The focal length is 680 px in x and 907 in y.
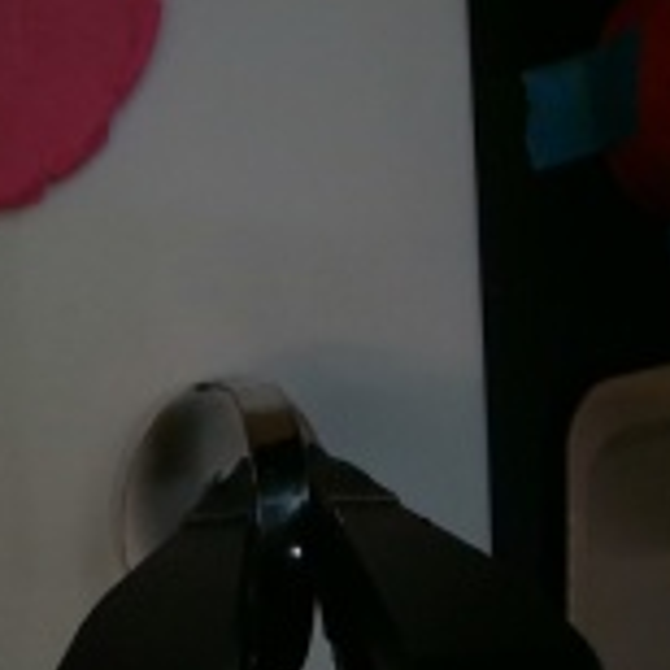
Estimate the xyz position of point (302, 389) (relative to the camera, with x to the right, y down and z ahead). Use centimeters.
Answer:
(-1.0, 1.2, 20.3)

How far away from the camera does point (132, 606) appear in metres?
0.083

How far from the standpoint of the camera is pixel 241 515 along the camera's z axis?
0.110 metres

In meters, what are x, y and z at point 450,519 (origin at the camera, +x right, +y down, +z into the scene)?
(0.036, 0.044, 0.216)

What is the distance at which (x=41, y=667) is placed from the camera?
18.0 cm

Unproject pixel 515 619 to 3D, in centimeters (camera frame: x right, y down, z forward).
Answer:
(2.1, 2.5, 8.1)

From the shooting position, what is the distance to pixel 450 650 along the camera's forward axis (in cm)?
7.6

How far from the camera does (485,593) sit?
8.7 cm

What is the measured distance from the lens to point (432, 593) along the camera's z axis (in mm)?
87

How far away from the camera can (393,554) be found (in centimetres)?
9.7

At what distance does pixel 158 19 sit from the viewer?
0.628ft

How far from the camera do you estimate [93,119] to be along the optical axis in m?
0.186
